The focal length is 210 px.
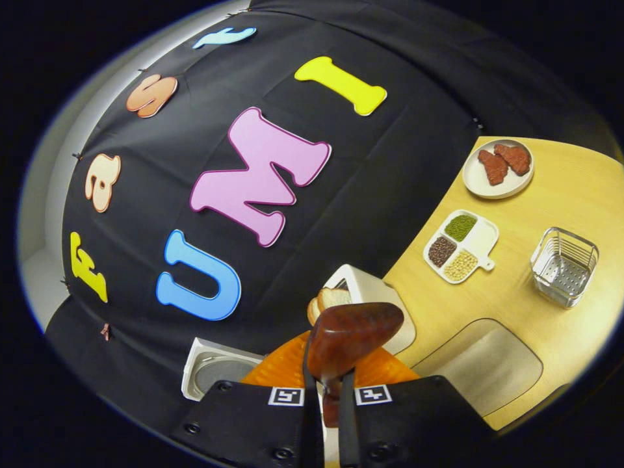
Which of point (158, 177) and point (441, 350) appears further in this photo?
point (158, 177)

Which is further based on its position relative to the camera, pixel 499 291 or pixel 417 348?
pixel 417 348

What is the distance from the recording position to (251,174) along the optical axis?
540mm

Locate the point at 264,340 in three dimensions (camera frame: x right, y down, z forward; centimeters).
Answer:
(-18.9, 45.5, 68.4)

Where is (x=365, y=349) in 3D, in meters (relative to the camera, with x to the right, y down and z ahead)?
(0.020, 0.050, 0.067)

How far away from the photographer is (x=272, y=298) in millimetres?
646

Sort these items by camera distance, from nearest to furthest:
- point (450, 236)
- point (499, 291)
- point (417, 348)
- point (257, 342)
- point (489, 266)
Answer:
point (499, 291) < point (489, 266) < point (417, 348) < point (450, 236) < point (257, 342)

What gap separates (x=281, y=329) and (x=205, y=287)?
316mm

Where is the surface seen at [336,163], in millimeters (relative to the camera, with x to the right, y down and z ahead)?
(65, -223, 548)

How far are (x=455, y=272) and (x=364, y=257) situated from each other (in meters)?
0.315

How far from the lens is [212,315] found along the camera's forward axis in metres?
0.632

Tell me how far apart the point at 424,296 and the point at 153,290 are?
0.879 meters

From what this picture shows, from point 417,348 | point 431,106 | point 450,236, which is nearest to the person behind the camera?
point 417,348

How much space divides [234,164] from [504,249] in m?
0.680

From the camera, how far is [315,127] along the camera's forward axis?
516mm

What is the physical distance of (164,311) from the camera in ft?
1.996

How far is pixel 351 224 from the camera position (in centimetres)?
60.0

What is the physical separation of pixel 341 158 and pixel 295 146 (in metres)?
0.134

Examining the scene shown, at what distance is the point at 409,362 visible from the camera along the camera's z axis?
31.5cm

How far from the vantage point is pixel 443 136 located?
535mm

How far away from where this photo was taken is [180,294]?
0.603 meters

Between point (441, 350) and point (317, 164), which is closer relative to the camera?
point (441, 350)

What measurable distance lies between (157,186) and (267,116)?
1.368 ft
